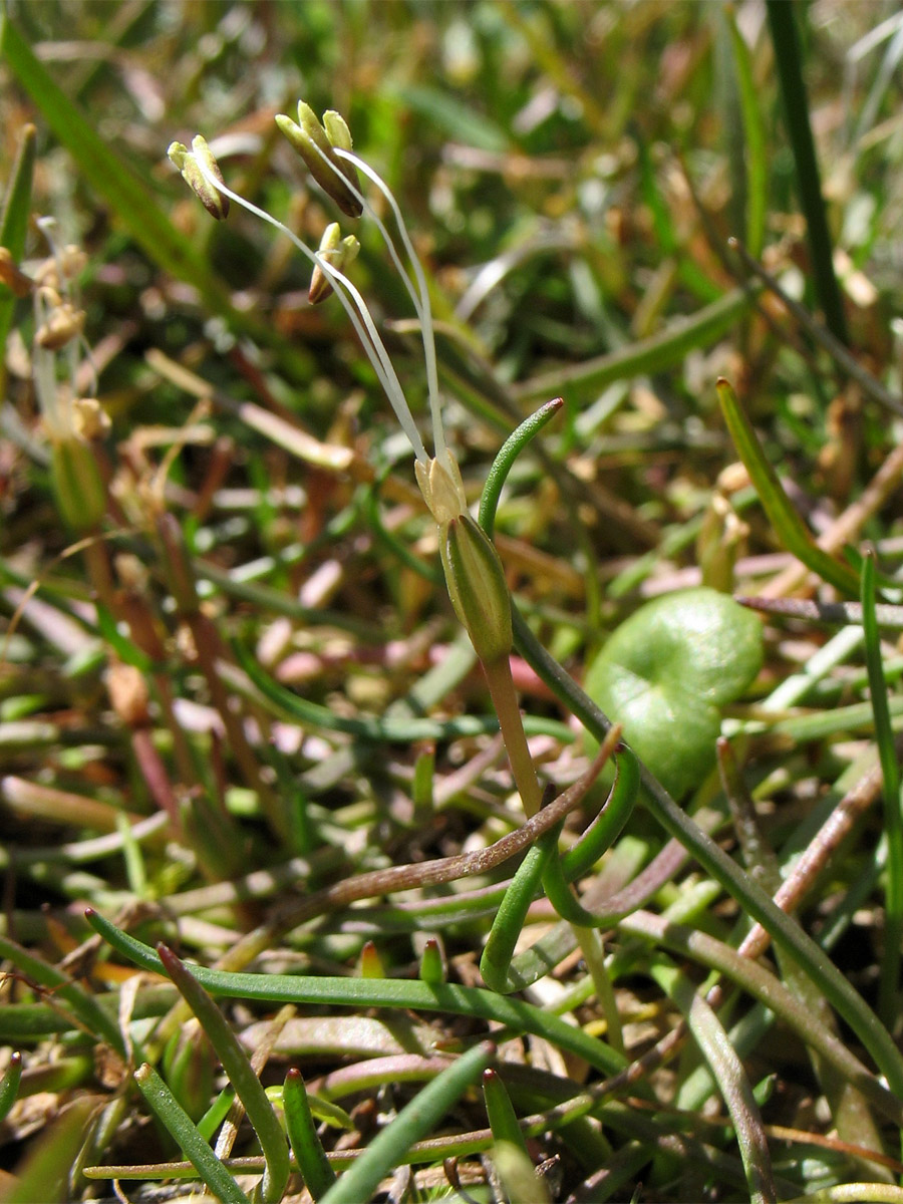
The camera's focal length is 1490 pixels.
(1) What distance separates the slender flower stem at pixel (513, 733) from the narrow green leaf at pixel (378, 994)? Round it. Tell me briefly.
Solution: I get 0.01 m.
